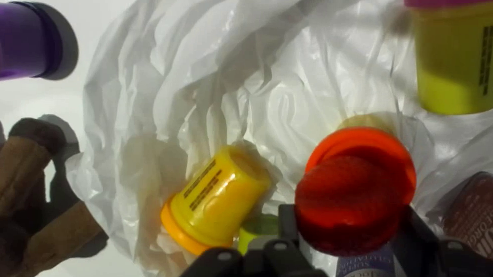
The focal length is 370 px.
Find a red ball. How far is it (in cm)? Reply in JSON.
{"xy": [349, 203], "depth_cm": 14.3}
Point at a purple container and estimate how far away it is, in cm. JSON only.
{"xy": [9, 38], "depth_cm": 20.1}
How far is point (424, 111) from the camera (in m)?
0.202
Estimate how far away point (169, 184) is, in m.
0.213
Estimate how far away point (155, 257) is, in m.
0.205
